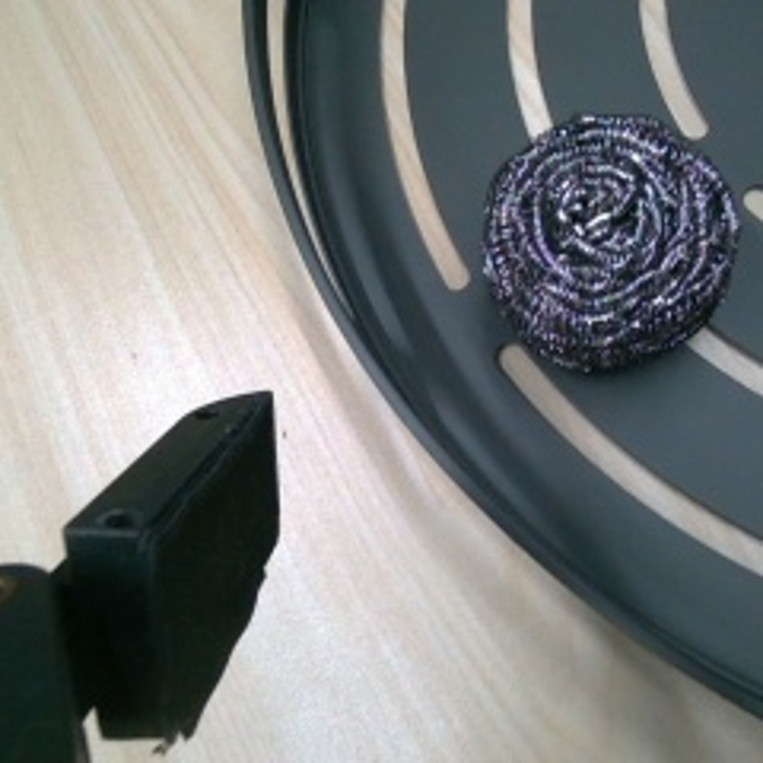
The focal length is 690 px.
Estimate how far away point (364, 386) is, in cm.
19.4
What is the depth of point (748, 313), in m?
0.184
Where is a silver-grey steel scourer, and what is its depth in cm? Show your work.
Location: (608, 205)
Edge pixels: (497, 295), (724, 182)
Apparent span = sqrt((724 - 497)^2 + (295 - 182)^2) = 254 px
Real span: about 5.7 cm
Distance from the camera = focal length * real span / apparent span = 690 * 5.7 / 254 = 15.5 cm
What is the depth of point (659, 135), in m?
0.160
